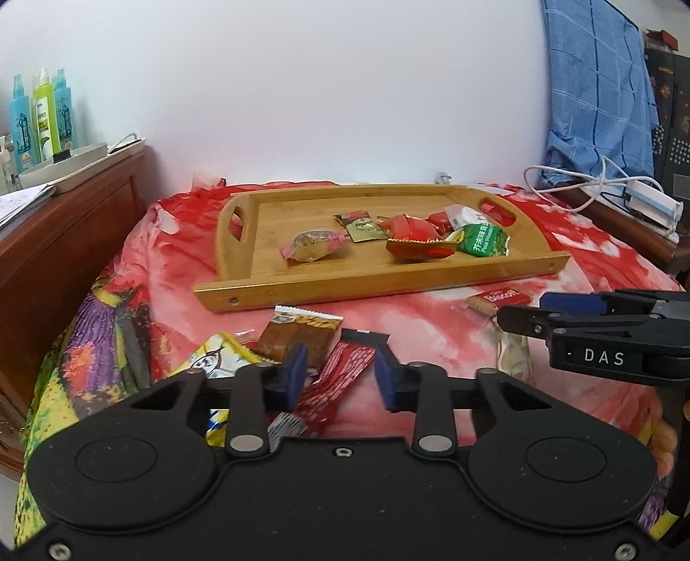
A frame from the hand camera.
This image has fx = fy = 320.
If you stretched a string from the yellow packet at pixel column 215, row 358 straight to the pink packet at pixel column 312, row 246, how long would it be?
0.141 m
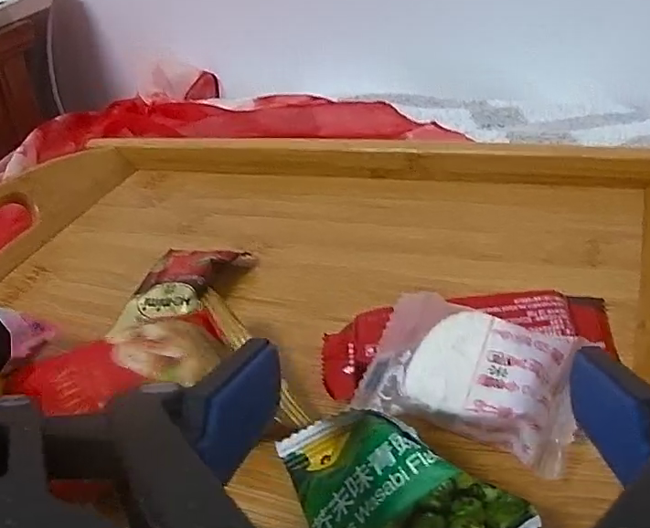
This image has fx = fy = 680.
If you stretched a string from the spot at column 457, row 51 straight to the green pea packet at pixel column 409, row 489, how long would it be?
0.414 m
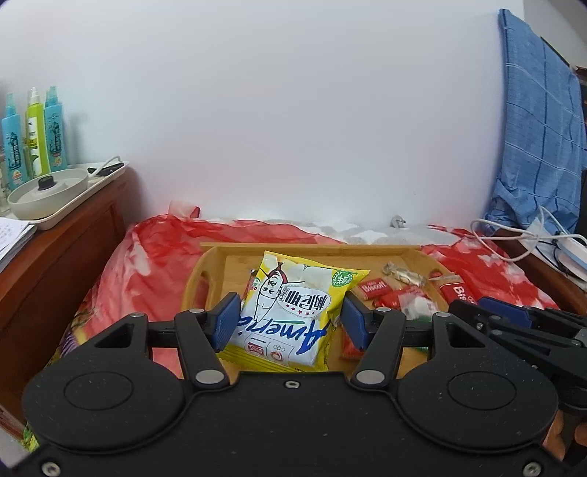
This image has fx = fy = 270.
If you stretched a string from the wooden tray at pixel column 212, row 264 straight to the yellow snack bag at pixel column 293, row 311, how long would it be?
0.252 m
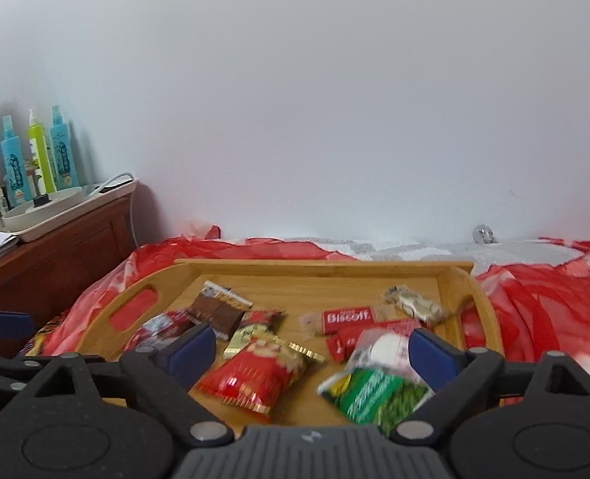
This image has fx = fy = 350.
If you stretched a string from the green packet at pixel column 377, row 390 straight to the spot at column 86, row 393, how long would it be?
0.178 m
